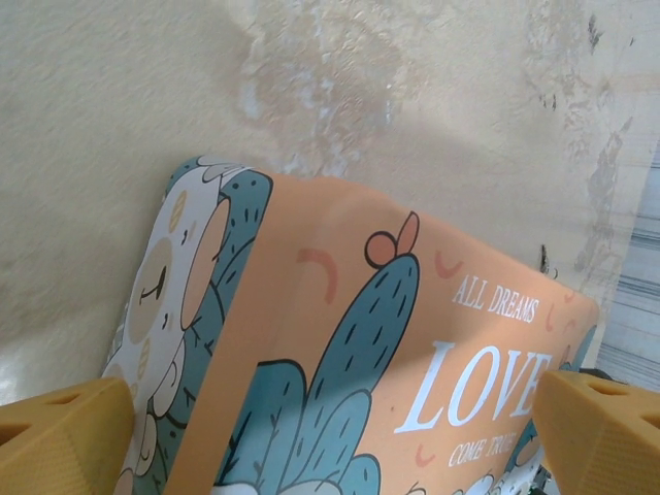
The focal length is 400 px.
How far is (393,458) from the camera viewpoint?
94 mm

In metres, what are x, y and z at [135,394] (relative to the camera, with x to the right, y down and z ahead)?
(-0.046, 0.036, 0.096)

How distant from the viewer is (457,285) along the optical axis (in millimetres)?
92

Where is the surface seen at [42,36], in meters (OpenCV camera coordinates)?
(-0.068, -0.050, 0.096)

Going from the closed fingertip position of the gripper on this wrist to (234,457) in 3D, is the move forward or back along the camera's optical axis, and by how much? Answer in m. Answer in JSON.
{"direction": "back", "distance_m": 0.030}

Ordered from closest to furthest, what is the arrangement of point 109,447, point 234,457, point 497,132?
point 234,457
point 109,447
point 497,132

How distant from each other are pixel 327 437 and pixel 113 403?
0.157 feet

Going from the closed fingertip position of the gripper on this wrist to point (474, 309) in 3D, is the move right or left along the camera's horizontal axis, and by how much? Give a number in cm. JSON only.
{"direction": "right", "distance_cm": 3.6}

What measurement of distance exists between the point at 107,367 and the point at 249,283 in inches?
2.99

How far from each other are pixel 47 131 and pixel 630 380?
795 millimetres

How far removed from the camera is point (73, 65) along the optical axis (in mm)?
101

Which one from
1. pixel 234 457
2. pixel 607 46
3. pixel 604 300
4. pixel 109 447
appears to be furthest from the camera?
pixel 604 300

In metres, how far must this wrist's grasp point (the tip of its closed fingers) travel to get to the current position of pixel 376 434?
0.014

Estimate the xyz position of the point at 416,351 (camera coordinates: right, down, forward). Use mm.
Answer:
(20, 23, 88)

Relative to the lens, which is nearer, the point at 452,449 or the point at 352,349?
the point at 352,349

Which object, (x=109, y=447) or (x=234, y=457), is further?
(x=109, y=447)

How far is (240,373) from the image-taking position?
0.066 meters

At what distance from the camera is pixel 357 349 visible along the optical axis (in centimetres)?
7.6

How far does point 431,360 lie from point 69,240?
0.100 metres

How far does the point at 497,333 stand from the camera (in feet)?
0.366

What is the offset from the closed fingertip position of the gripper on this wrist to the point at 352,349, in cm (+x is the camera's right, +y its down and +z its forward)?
(0.4, -1.5, -1.9)

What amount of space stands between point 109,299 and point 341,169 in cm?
9.9

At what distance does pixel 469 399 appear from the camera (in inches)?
4.40

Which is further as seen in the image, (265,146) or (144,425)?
(265,146)

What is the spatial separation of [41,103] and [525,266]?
0.445 feet

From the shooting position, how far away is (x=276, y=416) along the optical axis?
67 mm

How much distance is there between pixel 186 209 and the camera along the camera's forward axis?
0.101 metres
